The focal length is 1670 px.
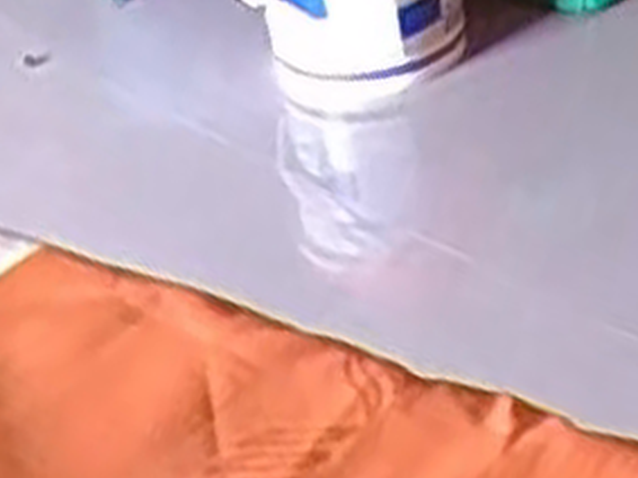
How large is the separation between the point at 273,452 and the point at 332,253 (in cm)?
140.3

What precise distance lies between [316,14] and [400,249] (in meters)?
0.311

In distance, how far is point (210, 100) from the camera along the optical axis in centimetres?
197.8

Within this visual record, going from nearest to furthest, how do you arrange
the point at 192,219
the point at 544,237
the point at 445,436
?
the point at 445,436 < the point at 544,237 < the point at 192,219

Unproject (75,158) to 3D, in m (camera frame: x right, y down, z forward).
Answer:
(-0.291, -0.096, 2.047)

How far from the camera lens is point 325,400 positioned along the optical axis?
0.636 metres

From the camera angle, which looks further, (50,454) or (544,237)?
(544,237)

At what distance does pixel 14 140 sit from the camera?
2.056 metres

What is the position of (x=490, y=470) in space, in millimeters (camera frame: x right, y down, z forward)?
(60, 81, 583)

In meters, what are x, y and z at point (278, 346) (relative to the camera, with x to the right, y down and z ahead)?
(-0.016, 0.043, 0.671)

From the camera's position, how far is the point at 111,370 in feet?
2.224

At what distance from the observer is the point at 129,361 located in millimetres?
679

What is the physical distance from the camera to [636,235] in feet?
5.897

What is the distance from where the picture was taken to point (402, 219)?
6.405 ft

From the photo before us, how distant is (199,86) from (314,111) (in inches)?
6.05

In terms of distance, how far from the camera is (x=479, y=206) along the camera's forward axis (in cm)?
189.7

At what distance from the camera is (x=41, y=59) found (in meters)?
2.123

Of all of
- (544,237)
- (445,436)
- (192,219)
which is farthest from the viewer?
(192,219)

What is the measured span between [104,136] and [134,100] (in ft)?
0.190

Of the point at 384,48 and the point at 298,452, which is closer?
the point at 298,452

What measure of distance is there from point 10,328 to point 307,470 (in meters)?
0.168

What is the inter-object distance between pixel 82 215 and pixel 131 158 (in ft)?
0.316

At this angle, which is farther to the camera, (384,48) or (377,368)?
(384,48)
